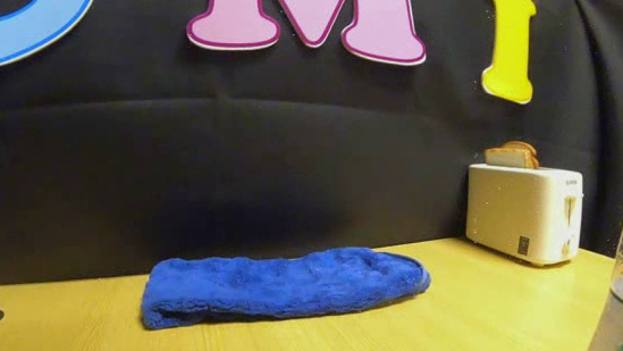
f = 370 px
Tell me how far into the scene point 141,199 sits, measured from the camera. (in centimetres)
43.4
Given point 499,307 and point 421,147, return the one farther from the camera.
point 421,147
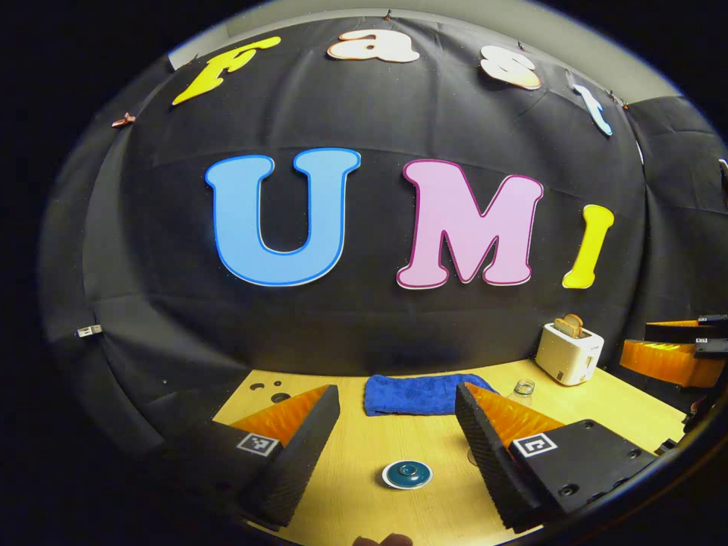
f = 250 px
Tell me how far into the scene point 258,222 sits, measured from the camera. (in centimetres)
45.4
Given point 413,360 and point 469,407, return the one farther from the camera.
point 413,360
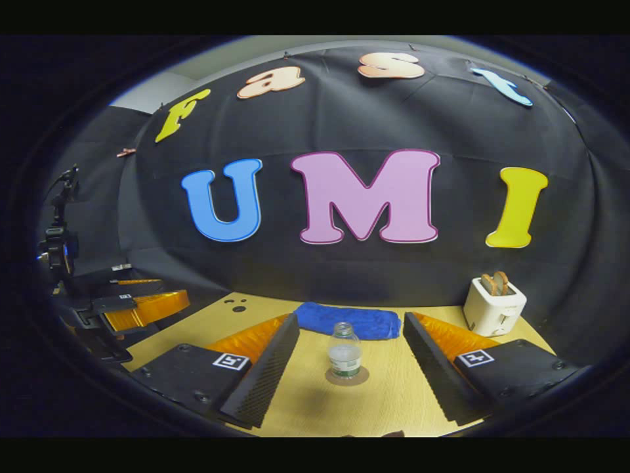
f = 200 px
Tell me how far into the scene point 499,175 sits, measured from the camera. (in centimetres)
33.6
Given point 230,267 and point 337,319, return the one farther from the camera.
point 230,267
